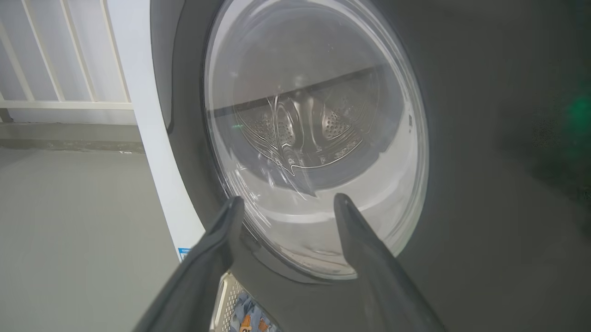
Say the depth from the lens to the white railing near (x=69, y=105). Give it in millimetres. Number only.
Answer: 1082
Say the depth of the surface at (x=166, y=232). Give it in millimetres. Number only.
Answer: 712
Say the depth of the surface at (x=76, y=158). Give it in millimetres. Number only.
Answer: 1070
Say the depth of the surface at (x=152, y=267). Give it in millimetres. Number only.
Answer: 606
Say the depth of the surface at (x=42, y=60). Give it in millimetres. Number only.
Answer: 967
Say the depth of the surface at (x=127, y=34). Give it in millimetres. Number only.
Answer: 314
